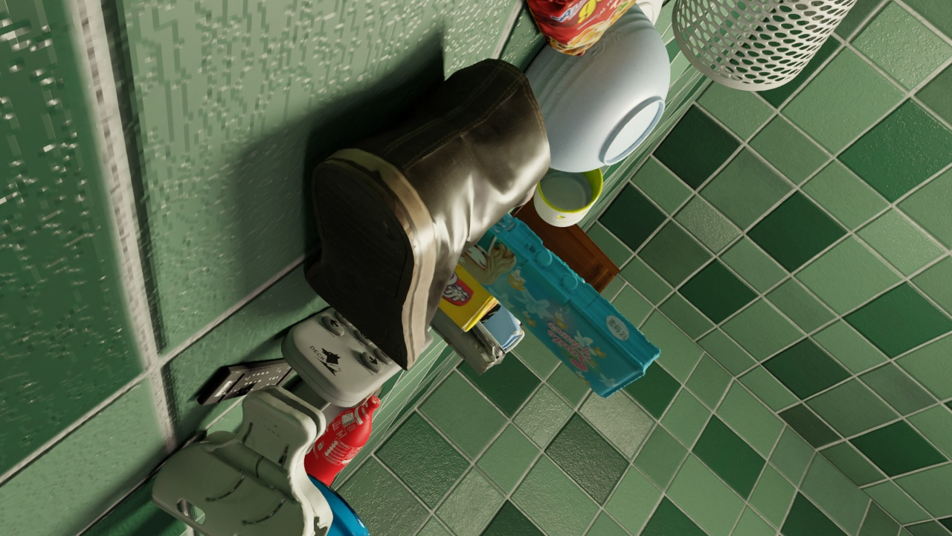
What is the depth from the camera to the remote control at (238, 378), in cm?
51.5
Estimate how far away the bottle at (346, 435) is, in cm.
71.5
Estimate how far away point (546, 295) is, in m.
0.618
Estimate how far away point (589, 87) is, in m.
0.515
